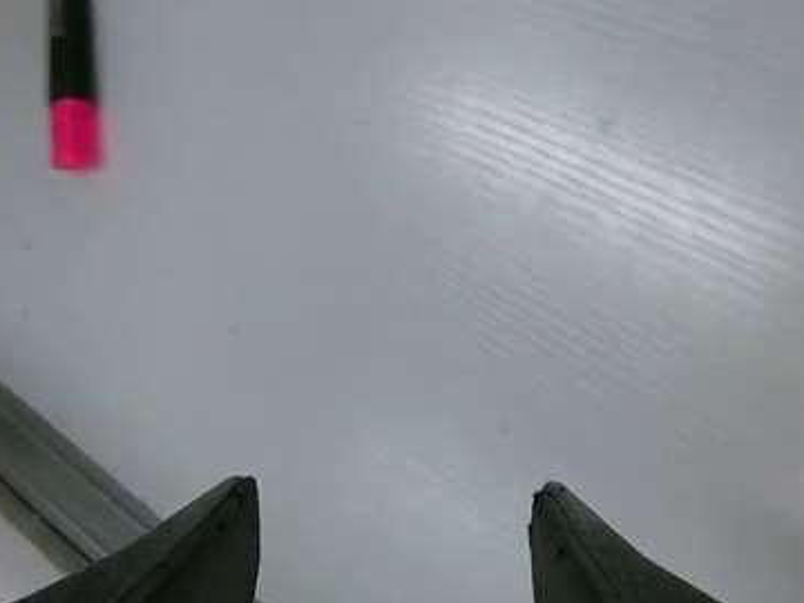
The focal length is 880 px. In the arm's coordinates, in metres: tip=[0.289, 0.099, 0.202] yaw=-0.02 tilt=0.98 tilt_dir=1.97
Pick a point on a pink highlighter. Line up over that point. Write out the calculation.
Pink highlighter: pixel (77, 141)
Going straight down, the gripper lands at: (685, 439)
Offset right in the image ≈ -0.306 m
Offset up in the image ≈ 0.142 m
Image right, in the arm's axes = (cos(yaw), sin(yaw)) = (cos(-0.02), sin(-0.02)) = (1.000, -0.020)
Image up, in the arm's axes = (-sin(yaw), cos(yaw)) = (0.020, 1.000)
Move = offset right × image right + offset up × image up = -0.306 × (1.000, -0.020) + 0.142 × (0.020, 1.000) = (-0.303, 0.148) m
Target = tip + move = (0.289, 0.099) + (-0.303, 0.148) = (-0.014, 0.247) m
Distance to move = √((-0.303)² + 0.148²) = 0.337 m
Lined up before the move (within 0.02 m)? 0.337 ≥ 0.02, so no
